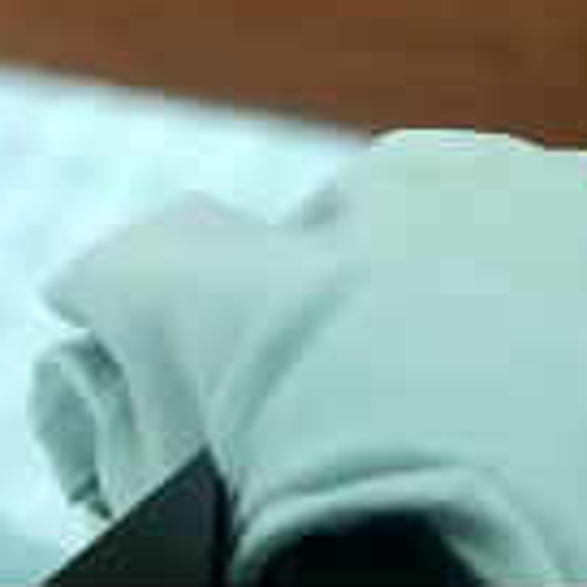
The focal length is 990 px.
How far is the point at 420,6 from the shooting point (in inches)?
29.61

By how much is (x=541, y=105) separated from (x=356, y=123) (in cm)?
13.0

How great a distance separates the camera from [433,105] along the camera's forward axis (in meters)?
0.71

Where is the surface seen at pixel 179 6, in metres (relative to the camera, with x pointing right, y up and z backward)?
(-0.097, 0.243, -0.828)

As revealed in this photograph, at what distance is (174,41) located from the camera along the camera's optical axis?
2.672 ft

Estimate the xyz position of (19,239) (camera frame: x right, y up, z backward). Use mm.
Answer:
(-213, 42, -760)

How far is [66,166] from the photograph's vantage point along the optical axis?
77.9cm

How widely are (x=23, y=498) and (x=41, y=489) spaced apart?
0.045ft

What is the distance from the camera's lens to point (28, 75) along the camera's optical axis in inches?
33.03

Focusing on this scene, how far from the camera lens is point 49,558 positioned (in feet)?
2.10

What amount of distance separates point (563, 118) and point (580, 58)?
0.05 m

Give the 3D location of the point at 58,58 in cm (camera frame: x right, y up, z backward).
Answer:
(-20.3, 20.3, -84.0)

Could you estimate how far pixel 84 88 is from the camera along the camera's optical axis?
814 millimetres

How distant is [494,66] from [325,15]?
148 millimetres

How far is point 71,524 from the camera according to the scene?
0.65 metres

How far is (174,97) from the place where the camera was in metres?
0.78

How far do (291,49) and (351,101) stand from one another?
0.254 feet

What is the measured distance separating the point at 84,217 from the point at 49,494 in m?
0.21
